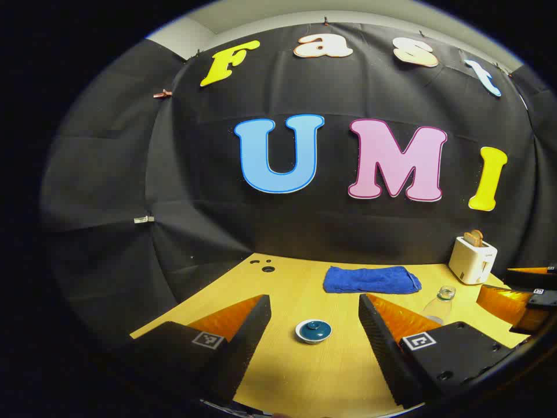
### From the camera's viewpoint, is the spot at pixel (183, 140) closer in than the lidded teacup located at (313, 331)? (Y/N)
N

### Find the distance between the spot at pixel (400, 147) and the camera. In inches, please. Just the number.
18.8

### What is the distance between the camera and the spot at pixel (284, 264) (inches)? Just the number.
31.5

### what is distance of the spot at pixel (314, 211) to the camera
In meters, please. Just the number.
0.683

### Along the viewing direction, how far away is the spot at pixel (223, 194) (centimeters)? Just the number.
79.5

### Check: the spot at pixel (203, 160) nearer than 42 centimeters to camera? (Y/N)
N

